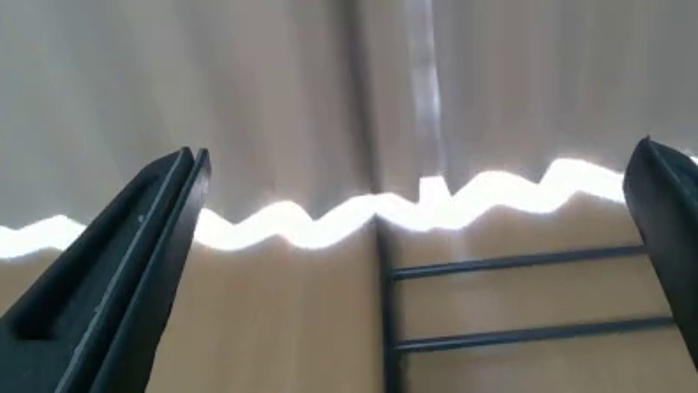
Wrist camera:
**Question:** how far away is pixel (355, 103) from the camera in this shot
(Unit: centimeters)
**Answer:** ~96.7 cm

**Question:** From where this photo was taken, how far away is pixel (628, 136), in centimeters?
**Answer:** ~97.9 cm

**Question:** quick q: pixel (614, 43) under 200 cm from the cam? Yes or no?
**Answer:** yes

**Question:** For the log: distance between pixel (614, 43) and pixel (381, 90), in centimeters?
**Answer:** ~37.9 cm

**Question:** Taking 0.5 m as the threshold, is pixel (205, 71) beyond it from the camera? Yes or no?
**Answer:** yes

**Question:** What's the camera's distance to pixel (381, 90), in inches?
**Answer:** ~37.5 in

